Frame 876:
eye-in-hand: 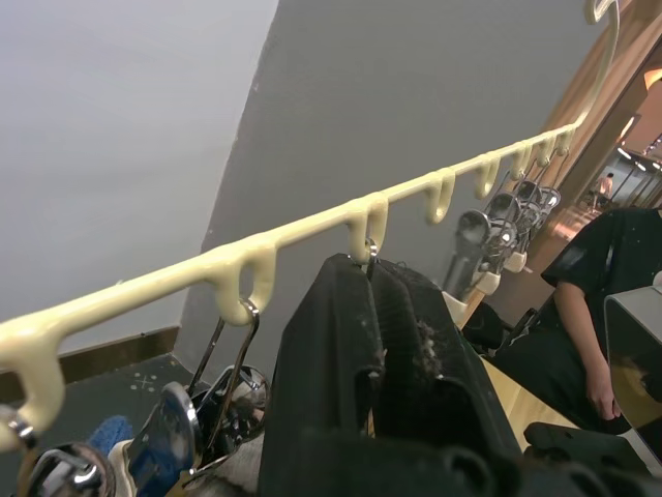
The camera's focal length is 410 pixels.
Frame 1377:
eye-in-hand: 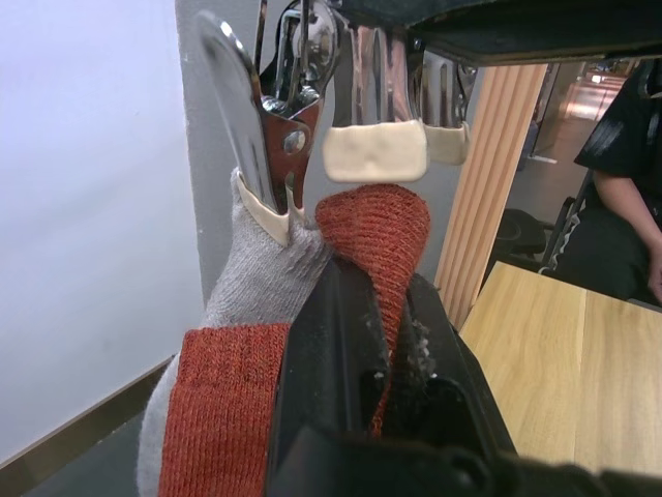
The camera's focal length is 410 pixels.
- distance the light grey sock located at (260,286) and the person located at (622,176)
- Just about 1.046 m.
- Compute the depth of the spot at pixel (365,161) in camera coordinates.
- Estimated at 0.085 m.
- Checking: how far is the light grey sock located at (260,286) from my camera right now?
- Roughly 0.102 m from the viewpoint.
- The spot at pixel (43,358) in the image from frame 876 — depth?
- Depth: 0.063 m.
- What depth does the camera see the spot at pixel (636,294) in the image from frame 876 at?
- 0.131 m or so.
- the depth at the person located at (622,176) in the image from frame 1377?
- Somewhere near 0.890 m.
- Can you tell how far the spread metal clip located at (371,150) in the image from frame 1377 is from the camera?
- It's 0.085 m away.
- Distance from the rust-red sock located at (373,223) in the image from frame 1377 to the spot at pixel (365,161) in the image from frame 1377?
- They're about 0.015 m apart.
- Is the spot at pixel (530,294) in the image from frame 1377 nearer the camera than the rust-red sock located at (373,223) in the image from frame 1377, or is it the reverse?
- The rust-red sock located at (373,223) in the image from frame 1377.
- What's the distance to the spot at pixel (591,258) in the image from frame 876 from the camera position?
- Its depth is about 1.054 m.
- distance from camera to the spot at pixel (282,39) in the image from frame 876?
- Approximately 0.856 m.
